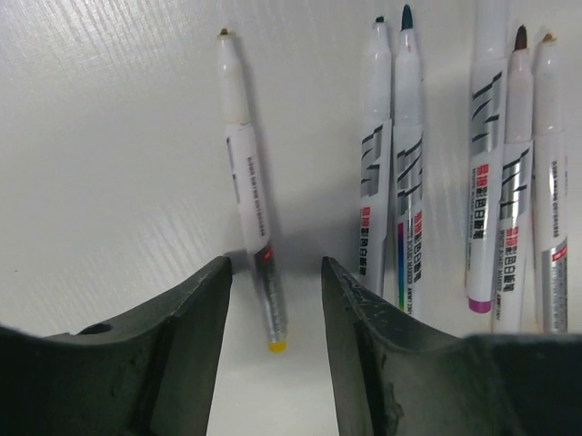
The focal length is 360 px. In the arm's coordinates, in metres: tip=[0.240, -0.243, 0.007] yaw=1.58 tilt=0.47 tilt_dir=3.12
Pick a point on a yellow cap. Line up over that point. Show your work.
Yellow cap: pixel (275, 347)
Going straight down, the gripper lands at: (292, 265)
Gap right in the image ≈ -0.008 m
Gap up in the image ≈ -0.040 m
Image right, in the arm's axes = (cos(yaw), sin(yaw)) = (cos(1.58), sin(1.58)) = (-0.009, 1.000)
Image up, in the arm's axes = (-sin(yaw), cos(yaw)) = (-1.000, -0.009)
Move = gap right × image right + gap up × image up = -0.008 × (-0.009, 1.000) + (-0.040) × (-1.000, -0.009) = (0.040, -0.008) m
Target = tip + move = (0.240, -0.243) + (0.040, -0.008) = (0.280, -0.251) m
Length of the move = √(0.040² + (-0.008)²) = 0.041 m
Lined up to begin with (within 0.02 m)? 0.041 ≥ 0.02, so no
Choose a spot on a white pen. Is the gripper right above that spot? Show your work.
White pen: pixel (241, 143)
Going straight down, the gripper lands at: (292, 265)
Gap right in the image ≈ -0.019 m
Gap up in the image ≈ 0.052 m
Image right, in the arm's axes = (cos(yaw), sin(yaw)) = (cos(1.58), sin(1.58)) = (-0.009, 1.000)
Image up, in the arm's axes = (-sin(yaw), cos(yaw)) = (-1.000, -0.009)
Move = gap right × image right + gap up × image up = -0.019 × (-0.009, 1.000) + 0.052 × (-1.000, -0.009) = (-0.052, -0.019) m
Target = tip + move = (0.240, -0.243) + (-0.052, -0.019) = (0.188, -0.262) m
Length of the move = √((-0.052)² + (-0.019)²) = 0.055 m
Lined up (within 0.02 m)? 0.055 ≥ 0.02, so no
